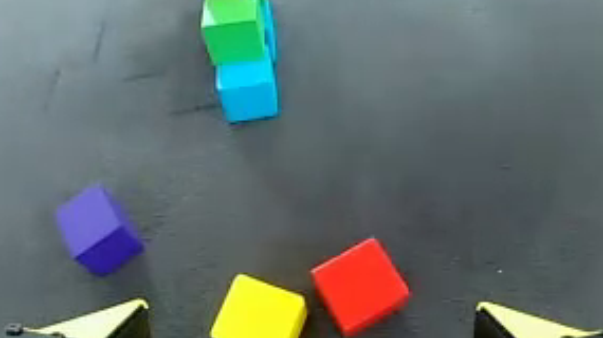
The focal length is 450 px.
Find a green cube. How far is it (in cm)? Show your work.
Pixel: (231, 20)
Edge pixels: (202, 32), (263, 25)
Apparent span = √((263 - 202)² + (32 - 25)²) = 61 px
Actual span ≈ 3.2 cm
Depth = focal length · actual span / apparent span = 450 · 3.2 / 61 = 23.6 cm
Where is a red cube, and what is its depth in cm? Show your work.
Pixel: (358, 284)
Edge pixels: (326, 306), (394, 267)
Apparent span = √((394 - 326)² + (306 - 267)²) = 78 px
Actual span ≈ 3.2 cm
Depth = focal length · actual span / apparent span = 450 · 3.2 / 78 = 18.5 cm
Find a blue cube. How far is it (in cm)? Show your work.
Pixel: (244, 85)
Edge pixels: (217, 96), (276, 86)
Apparent span = √((276 - 217)² + (96 - 86)²) = 60 px
Actual span ≈ 3.2 cm
Depth = focal length · actual span / apparent span = 450 · 3.2 / 60 = 24.0 cm
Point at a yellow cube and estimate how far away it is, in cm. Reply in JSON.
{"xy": [259, 322], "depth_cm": 17.1}
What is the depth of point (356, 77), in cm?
27.2
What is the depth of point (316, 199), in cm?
23.0
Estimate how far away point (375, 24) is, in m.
0.298
